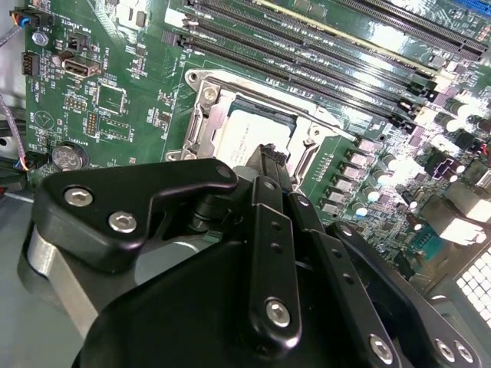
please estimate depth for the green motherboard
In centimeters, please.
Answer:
Estimated at 17.8 centimeters.
